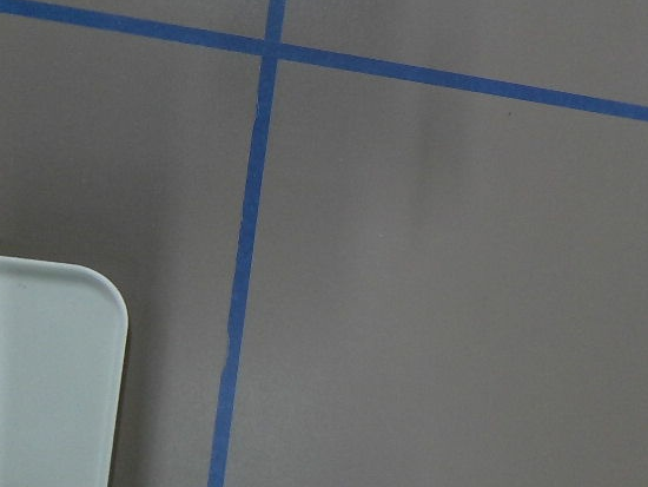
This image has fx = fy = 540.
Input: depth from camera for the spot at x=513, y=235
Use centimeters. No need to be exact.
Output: ~37 cm
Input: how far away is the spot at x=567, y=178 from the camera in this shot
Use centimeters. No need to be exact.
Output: ~37 cm
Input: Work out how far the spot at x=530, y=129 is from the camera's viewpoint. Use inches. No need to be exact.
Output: ~14 in
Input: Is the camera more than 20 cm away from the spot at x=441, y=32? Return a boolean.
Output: True
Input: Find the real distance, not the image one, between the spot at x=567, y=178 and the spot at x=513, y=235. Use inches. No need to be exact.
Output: ~2 in
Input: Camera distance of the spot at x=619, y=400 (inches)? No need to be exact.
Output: ~15 in
